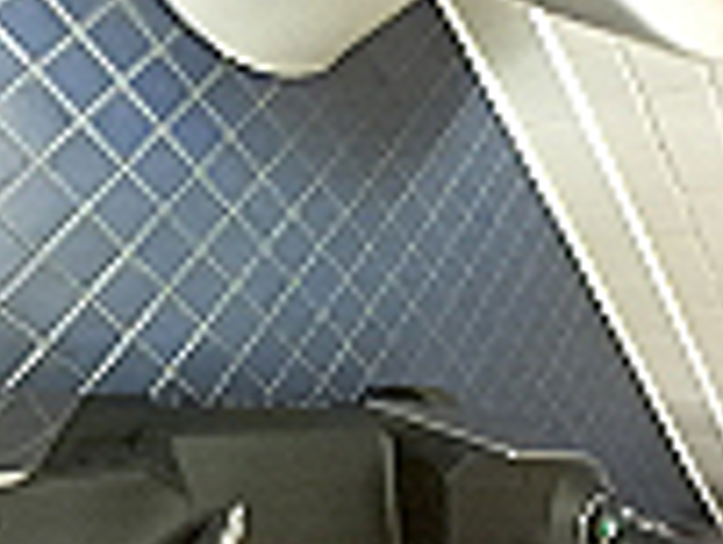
Prompt: Distance of the blue floor @ (175,204) from the lens? Give it in cm. No need to be exact. Write numbers in words.
Response: Fifty-eight centimetres

Prompt: Distance of the point at (68,411) from the lens? Give it in cm. No need to be exact. Write numbers in words.
Response: Thirty-four centimetres

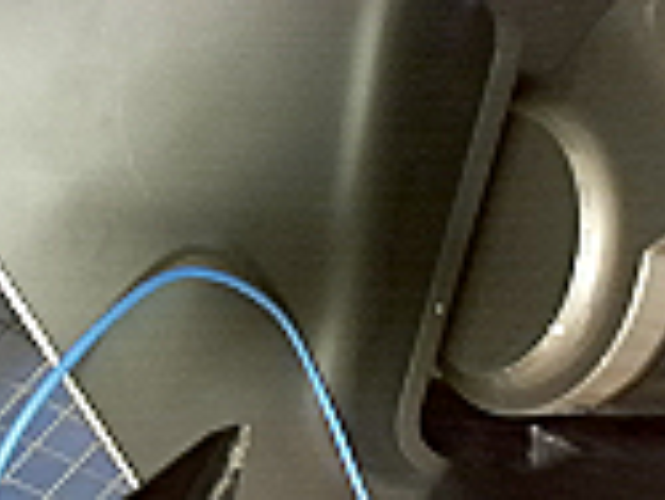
Prompt: Distance of the point at (252,390) from the lens? Give it in cm. No need to be exact. Write numbers in words.
Response: Twenty-one centimetres

Prompt: Distance of the point at (343,417) from the lens? Give it in cm. No need to be exact. Write numbers in words.
Response: Twenty-two centimetres

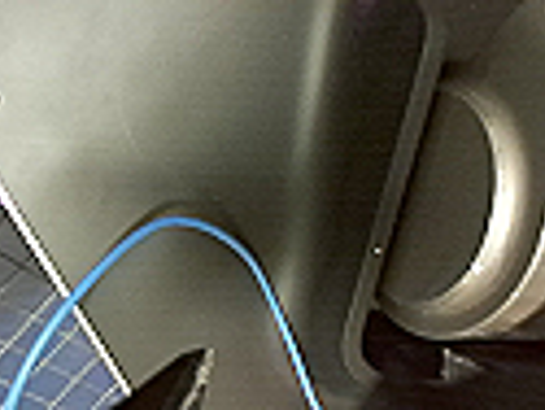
Prompt: Distance of the point at (464,181) from the lens? Give it in cm. No need to be exact. Write numbers in words.
Response: Sixteen centimetres

Prompt: Distance of the point at (303,32) from the lens? Give it in cm. No need to be exact. Write numbers in words.
Response: Nineteen centimetres

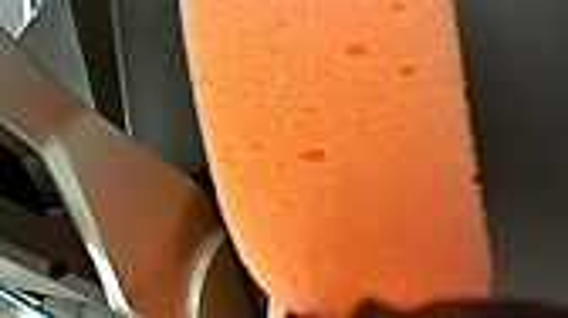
Prompt: Distance of the point at (201,160) from the lens? Give it in cm. No need to be exact. Write numbers in words.
Response: Twenty-seven centimetres

Prompt: Distance of the point at (133,211) from the lens? Give it in cm. No need to be exact. Write numbers in words.
Response: Fifteen centimetres

